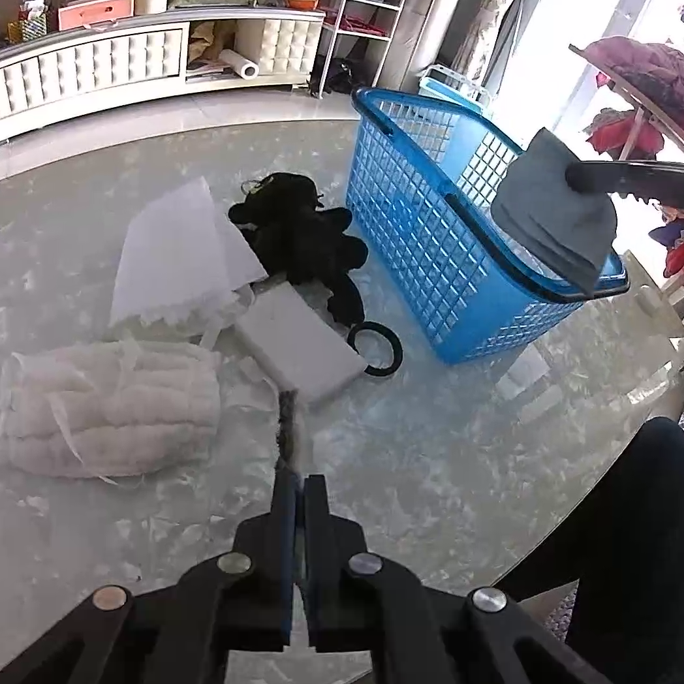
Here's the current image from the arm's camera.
At what distance from the camera does the grey-blue cloth at (556, 216) appear? In inches, please. Roughly is fine. Leave out the unit.
7

At what distance from the camera does the white cabinet at (96, 79) appear? In inches, please. Roughly is fine. Leave out the unit.
40

At what distance from the camera does the white folded sheet at (181, 255) appear? In inches, please. Roughly is fine. Leave out the unit.
11

At what distance from the camera does the marble table at (422, 451) appear? In inches, please. Roughly is fine. Leave out the unit.
11

At what distance from the camera does the white foam block at (298, 343) appear? In inches, please. Roughly is fine. Leave out the unit.
11

how long the white foam block at (298, 343) is? In inches, please. Roughly is fine. Leave out the unit.
4

